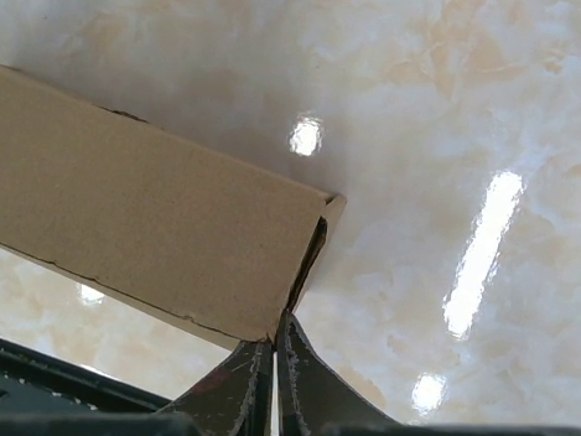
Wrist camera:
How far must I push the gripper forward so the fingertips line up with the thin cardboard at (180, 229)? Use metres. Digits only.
0.008
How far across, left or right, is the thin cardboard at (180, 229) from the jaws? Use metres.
0.025 left
